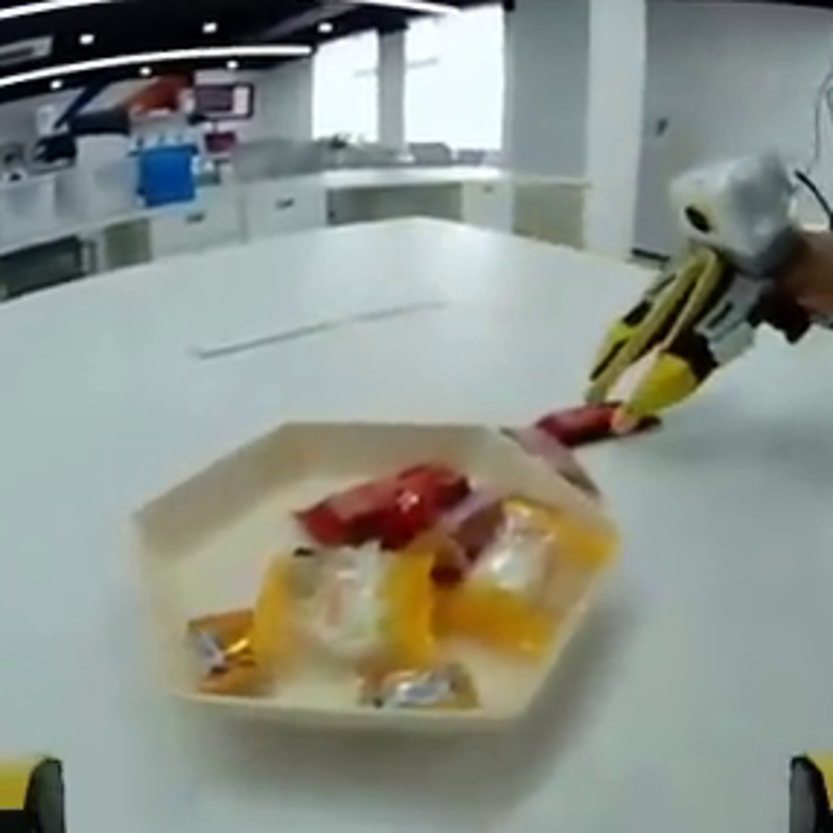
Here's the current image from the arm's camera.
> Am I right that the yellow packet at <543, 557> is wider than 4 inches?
no
